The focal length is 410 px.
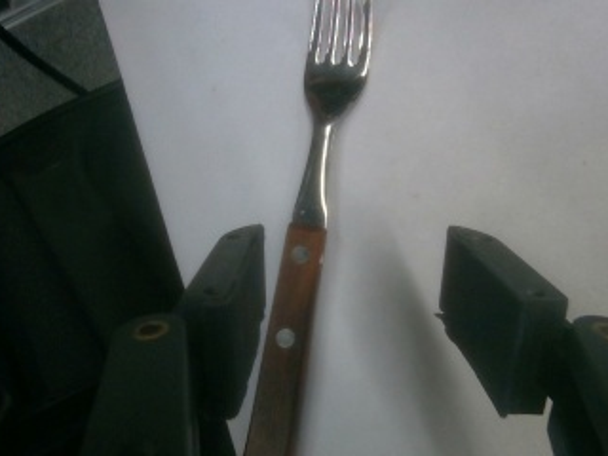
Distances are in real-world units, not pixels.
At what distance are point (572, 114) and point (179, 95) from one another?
5.78 inches

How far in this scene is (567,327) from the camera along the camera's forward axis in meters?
0.066

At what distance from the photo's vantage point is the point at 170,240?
0.513 ft

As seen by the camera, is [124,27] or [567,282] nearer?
[567,282]

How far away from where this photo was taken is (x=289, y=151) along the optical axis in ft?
0.508

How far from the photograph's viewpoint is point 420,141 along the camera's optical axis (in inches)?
5.77

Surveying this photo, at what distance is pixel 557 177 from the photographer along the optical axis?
0.445 ft

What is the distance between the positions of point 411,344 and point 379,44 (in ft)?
0.365

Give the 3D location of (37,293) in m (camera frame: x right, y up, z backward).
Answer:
(-0.128, -0.031, -0.201)

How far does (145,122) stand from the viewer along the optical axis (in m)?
0.169

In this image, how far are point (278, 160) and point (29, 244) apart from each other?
0.144m

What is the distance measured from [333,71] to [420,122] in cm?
3.8

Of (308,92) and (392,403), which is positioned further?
(308,92)

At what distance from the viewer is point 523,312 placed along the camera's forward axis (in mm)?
67

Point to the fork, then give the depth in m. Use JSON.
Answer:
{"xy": [310, 204], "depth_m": 0.148}

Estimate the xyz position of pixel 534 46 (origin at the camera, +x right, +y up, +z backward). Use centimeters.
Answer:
(8.4, 6.6, -14.6)

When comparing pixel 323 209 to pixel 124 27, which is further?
pixel 124 27

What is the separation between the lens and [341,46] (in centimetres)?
15.9
